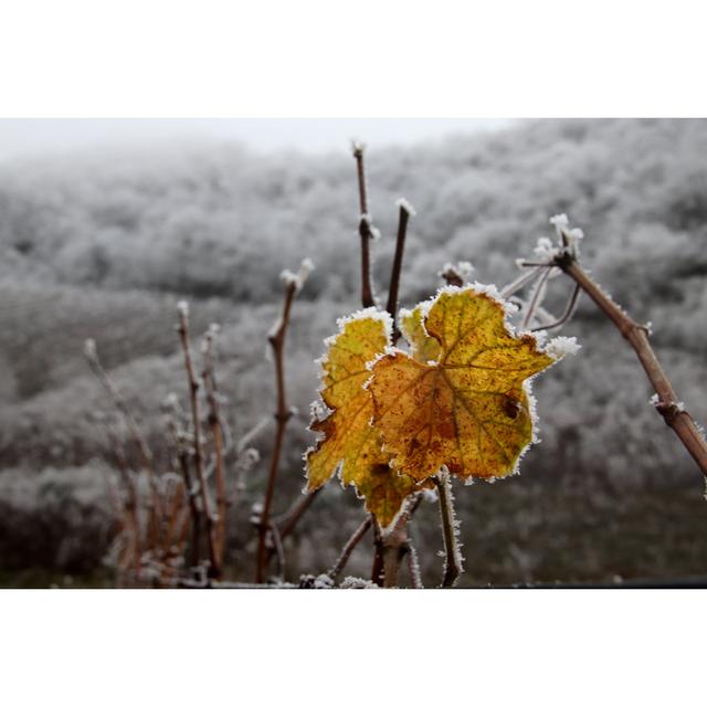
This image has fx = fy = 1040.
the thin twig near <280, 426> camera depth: 623 mm.
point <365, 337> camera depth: 397 mm.
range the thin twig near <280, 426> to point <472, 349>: 265 mm.
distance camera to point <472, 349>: 377 mm.
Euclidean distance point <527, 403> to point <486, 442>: 20 mm.
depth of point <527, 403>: 374 mm.
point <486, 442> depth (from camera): 376 mm.
